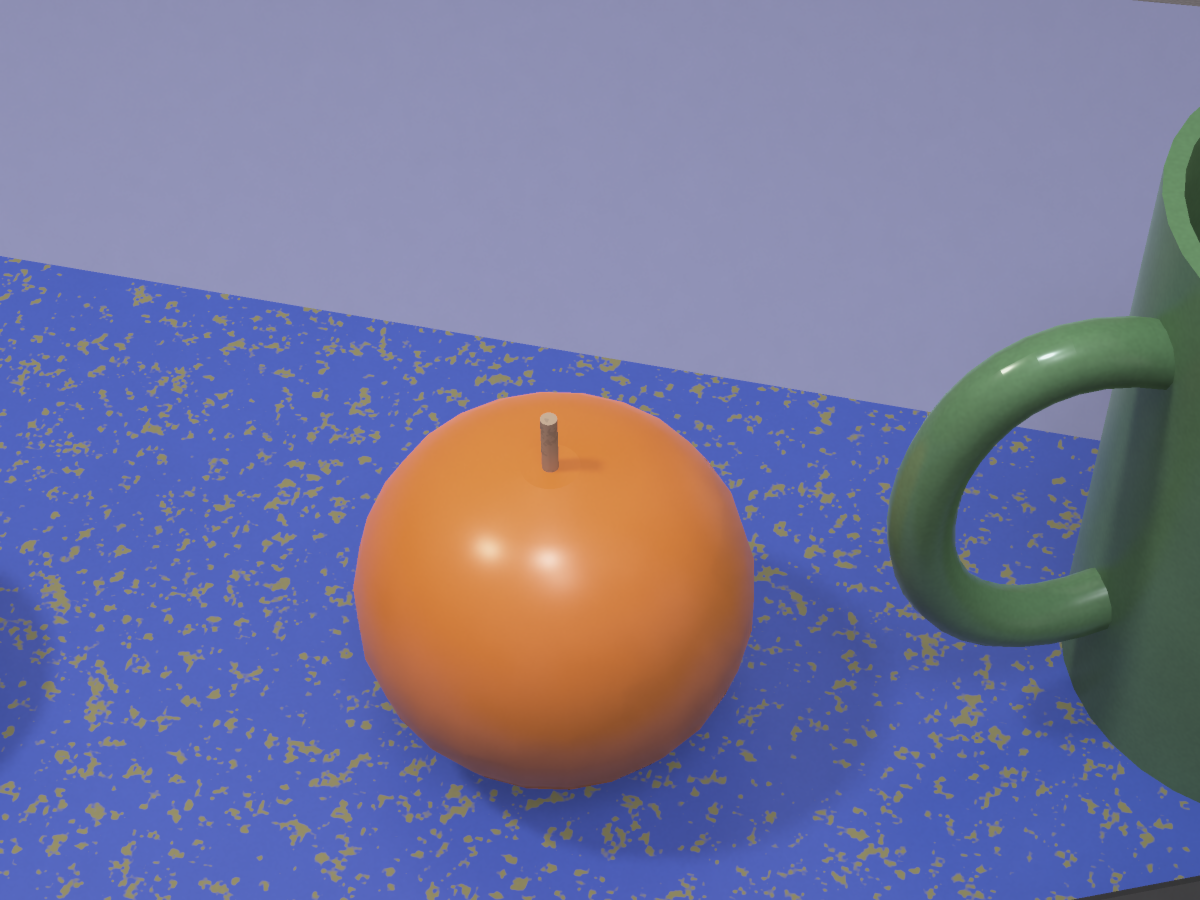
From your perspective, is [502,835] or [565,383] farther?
[565,383]

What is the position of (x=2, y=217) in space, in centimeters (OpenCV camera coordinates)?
(-12.0, -4.7, 45.2)

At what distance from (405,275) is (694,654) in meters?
0.139

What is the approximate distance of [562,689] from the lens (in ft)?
1.054

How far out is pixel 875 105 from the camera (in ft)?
1.553

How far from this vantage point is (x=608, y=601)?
0.320 metres

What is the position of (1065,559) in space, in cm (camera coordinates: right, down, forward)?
(8.1, 1.9, 38.9)

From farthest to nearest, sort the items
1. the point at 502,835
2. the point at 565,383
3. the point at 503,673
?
the point at 565,383 > the point at 502,835 > the point at 503,673

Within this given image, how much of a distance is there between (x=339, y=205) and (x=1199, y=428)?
0.204m

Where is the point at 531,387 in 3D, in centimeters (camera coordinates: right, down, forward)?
(-1.3, -1.2, 41.8)

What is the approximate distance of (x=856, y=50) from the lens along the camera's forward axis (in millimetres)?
486

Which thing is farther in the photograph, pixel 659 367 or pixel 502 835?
pixel 659 367

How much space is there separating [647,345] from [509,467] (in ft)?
0.336

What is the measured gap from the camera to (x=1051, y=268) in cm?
43.9

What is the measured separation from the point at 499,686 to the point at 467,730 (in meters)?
0.011

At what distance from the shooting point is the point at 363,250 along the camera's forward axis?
1.458 feet

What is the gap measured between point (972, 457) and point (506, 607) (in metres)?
0.069

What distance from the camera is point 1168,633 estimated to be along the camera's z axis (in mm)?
336

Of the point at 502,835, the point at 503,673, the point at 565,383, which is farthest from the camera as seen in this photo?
the point at 565,383

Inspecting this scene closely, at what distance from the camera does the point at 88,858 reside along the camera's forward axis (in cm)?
35.1

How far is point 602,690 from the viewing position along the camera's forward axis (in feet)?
1.057

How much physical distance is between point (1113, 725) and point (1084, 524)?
3.3 cm

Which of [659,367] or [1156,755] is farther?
[659,367]
